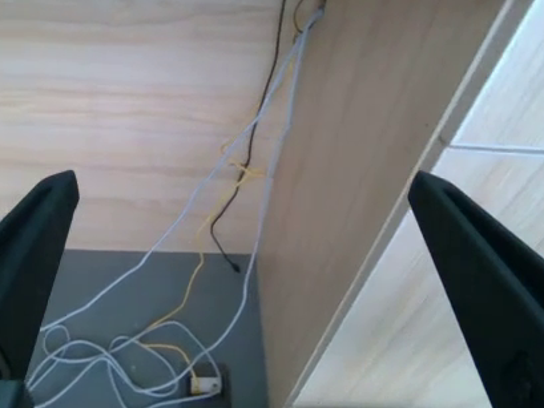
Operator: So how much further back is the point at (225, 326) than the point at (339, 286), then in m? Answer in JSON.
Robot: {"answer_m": 0.522}
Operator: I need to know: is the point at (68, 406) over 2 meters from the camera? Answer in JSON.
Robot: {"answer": false}
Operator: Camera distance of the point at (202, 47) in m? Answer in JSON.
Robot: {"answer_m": 0.841}
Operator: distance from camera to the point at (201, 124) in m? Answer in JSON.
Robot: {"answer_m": 0.967}
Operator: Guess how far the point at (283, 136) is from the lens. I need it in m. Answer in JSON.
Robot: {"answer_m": 0.999}
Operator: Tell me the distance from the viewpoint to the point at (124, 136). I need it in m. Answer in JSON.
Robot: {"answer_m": 0.965}
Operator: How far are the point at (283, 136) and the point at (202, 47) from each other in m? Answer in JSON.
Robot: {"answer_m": 0.266}
